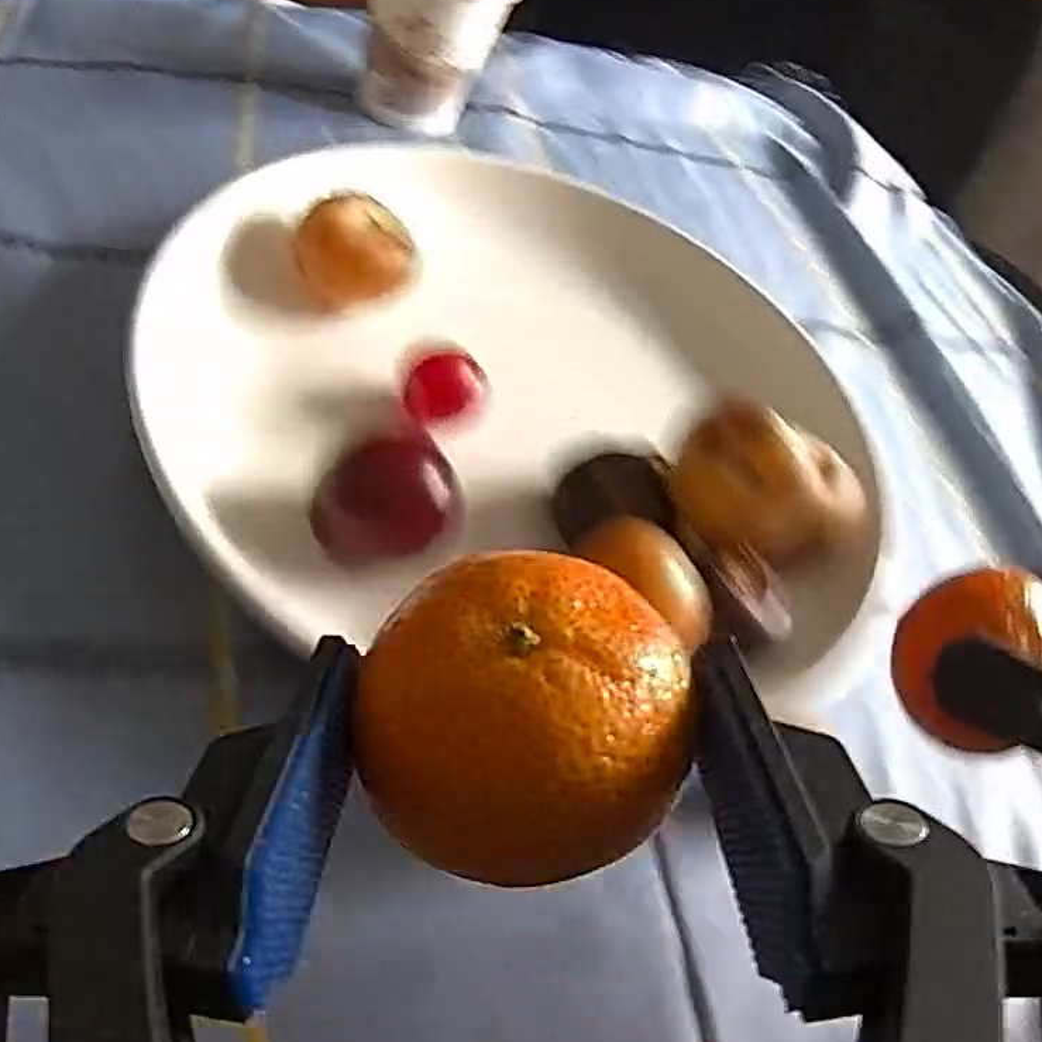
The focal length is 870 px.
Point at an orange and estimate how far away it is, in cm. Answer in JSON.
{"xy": [523, 697], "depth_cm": 9.8}
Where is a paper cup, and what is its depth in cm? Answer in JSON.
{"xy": [437, 9], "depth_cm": 37.6}
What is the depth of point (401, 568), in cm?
23.6
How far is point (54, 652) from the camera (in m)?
0.192
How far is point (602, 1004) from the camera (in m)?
0.178
